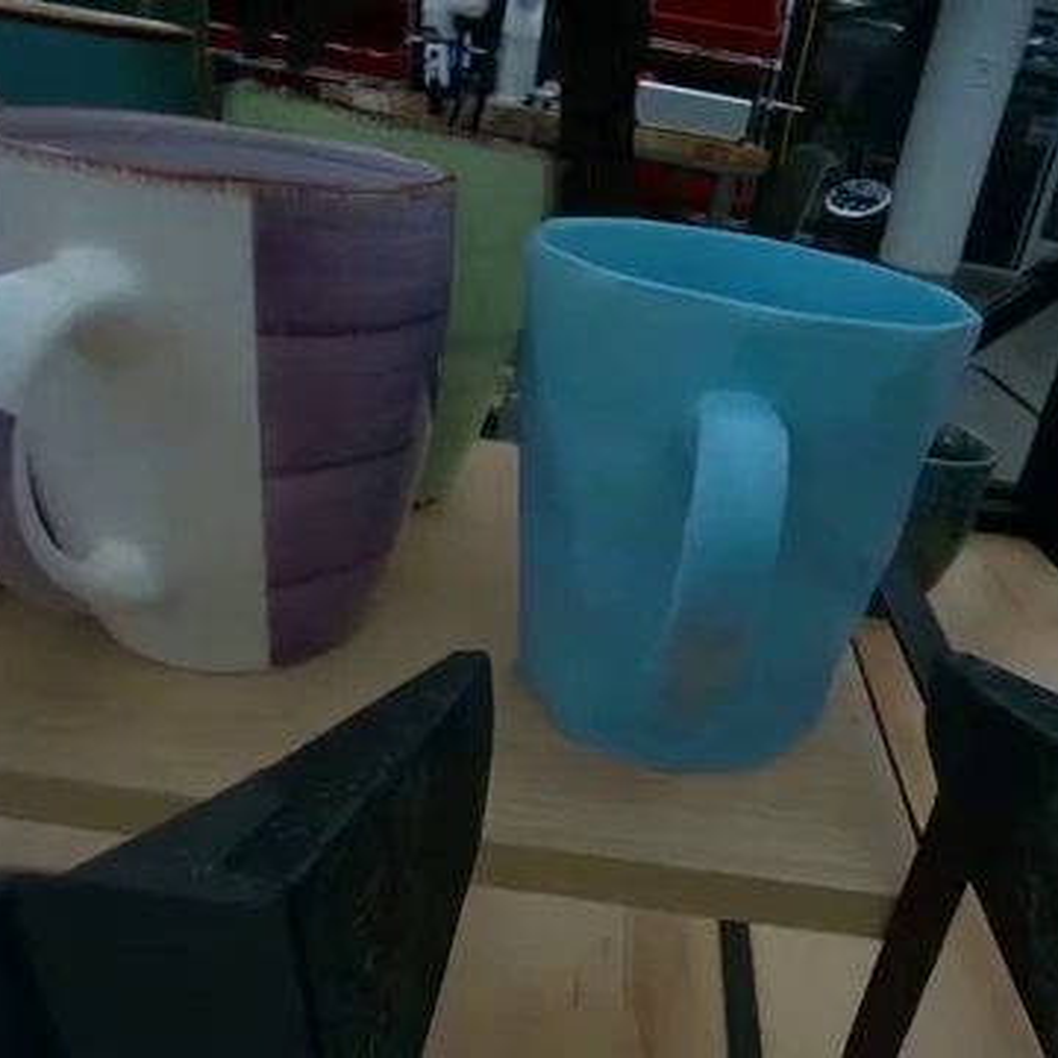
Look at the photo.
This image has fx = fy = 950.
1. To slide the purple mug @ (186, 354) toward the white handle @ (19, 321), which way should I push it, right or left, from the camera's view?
Left
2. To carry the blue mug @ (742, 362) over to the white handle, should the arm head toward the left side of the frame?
Yes
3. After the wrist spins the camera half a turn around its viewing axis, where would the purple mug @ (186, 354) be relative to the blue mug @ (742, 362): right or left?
Right
